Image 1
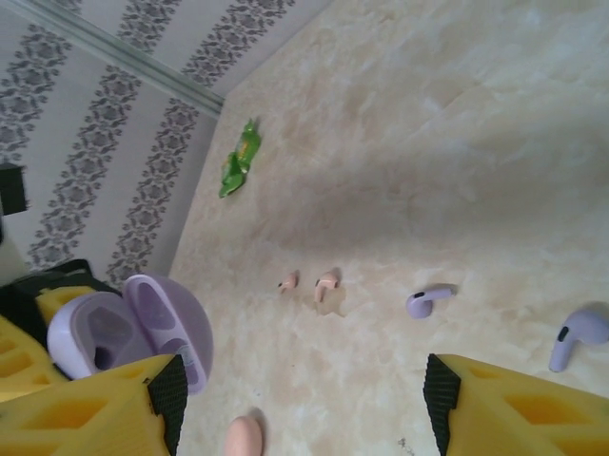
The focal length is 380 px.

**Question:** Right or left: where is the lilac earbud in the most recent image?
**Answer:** right

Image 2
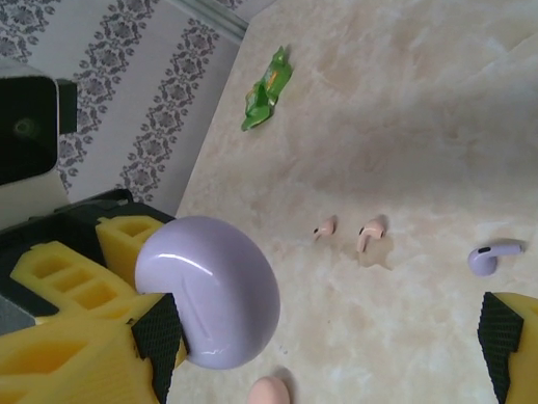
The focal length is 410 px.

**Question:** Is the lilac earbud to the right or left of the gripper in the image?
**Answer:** right

